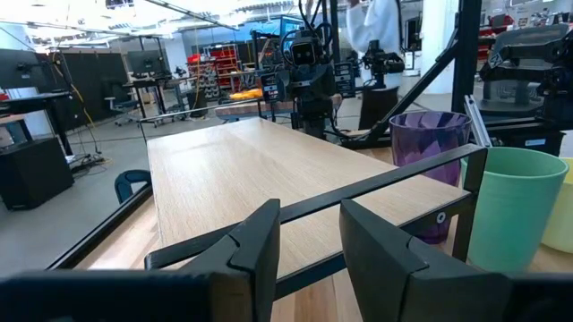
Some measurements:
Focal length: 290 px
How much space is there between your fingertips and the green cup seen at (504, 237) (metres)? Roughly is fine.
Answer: 0.28 m.
